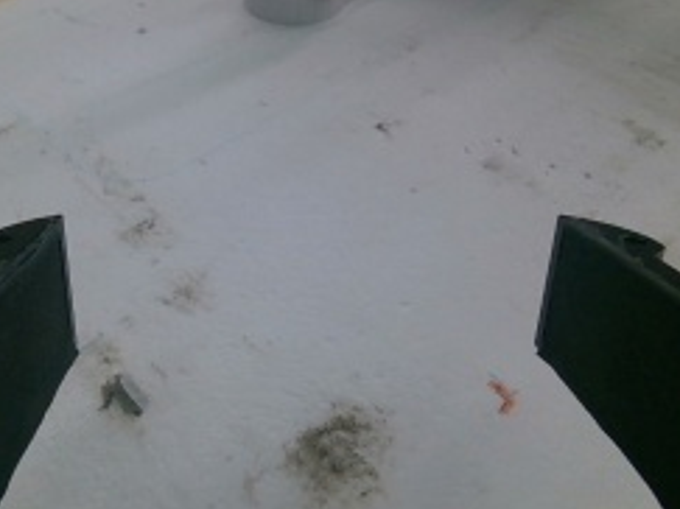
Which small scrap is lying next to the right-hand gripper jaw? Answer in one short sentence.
A small orange-red scrap is lying next to the right-hand jaw.

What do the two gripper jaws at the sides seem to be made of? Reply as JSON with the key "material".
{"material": "plastic"}

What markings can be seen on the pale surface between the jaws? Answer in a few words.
Dark, smudgy dirt-like patches

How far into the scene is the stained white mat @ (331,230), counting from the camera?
Around 23.1 cm

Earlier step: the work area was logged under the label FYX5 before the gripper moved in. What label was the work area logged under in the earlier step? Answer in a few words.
FYX5

